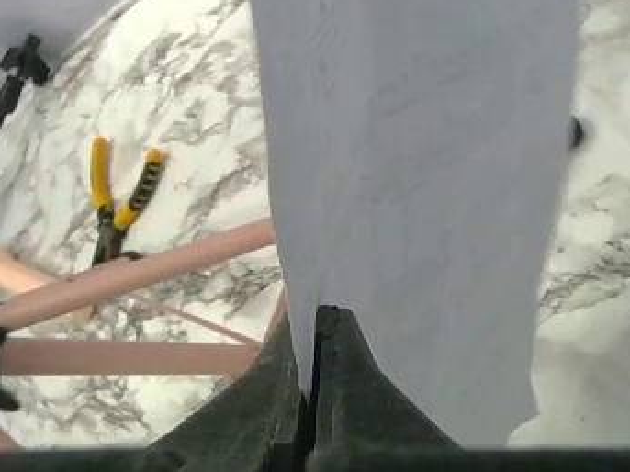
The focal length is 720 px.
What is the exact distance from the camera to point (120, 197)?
0.704 metres

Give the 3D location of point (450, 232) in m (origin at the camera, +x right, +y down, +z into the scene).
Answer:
(0.034, -0.001, 0.179)

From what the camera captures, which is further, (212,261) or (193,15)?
(193,15)

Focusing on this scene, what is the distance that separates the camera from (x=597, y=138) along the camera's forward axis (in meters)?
0.370

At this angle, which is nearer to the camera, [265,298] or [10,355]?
[10,355]

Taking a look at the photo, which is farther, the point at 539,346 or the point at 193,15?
the point at 193,15

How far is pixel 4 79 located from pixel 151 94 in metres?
0.324

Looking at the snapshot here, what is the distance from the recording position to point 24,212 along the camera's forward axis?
0.854 meters

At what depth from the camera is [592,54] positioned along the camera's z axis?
378 millimetres

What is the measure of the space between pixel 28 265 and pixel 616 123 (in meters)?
0.670

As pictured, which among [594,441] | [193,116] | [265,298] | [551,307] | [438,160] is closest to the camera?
[438,160]

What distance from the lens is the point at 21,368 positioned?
32.2 centimetres

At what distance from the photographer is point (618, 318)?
13.77 inches

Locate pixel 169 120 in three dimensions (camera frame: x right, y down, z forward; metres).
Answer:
(-0.131, -0.105, 0.662)

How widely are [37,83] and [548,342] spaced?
699 mm

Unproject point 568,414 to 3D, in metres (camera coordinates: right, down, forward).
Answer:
(0.130, 0.091, 0.362)

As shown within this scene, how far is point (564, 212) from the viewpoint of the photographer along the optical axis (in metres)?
0.378

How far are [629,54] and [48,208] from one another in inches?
25.34

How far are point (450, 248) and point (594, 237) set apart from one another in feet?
0.704

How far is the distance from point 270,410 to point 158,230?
0.574 metres

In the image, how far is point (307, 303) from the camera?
0.127m

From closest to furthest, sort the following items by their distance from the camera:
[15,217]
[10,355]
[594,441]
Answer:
[10,355], [594,441], [15,217]

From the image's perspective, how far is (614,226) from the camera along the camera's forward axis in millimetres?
357
